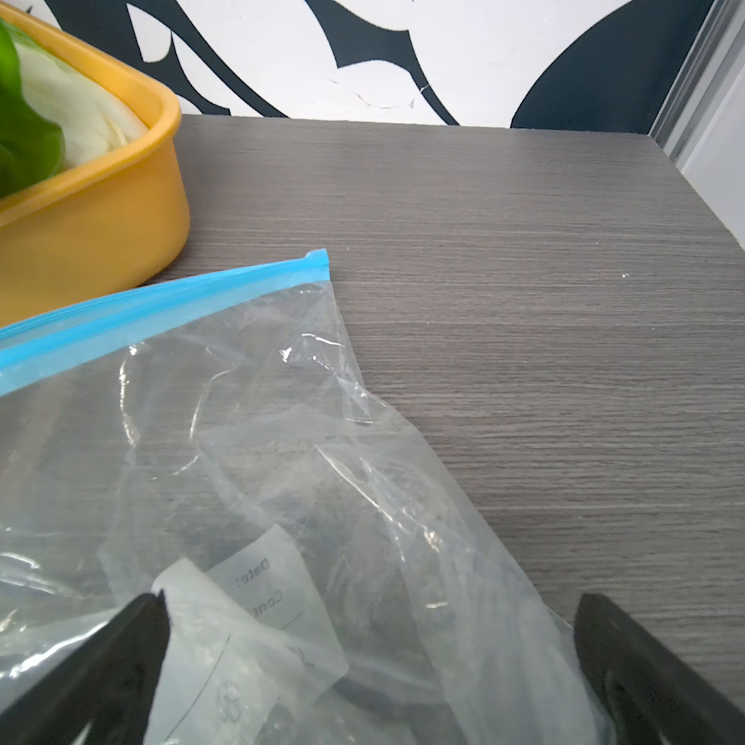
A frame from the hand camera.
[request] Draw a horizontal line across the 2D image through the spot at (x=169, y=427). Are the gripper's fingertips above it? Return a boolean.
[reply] false
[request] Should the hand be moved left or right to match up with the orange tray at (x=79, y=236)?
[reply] left
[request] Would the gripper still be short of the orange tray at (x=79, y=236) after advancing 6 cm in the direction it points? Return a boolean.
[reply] true
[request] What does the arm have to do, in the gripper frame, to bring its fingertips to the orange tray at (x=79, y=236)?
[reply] left by 13.9 cm; up by 5.6 cm; forward by 13.2 cm
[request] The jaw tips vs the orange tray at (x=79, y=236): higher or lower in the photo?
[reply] lower
